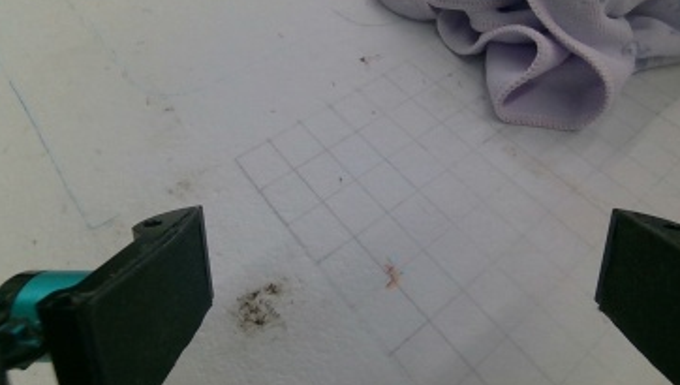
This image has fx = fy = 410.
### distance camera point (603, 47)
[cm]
19.2 centimetres

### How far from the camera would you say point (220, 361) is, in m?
0.154 metres

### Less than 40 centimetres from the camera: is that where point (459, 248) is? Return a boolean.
true

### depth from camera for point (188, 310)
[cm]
8.7 centimetres

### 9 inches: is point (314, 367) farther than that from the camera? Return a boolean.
false

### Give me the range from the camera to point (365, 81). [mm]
235 millimetres

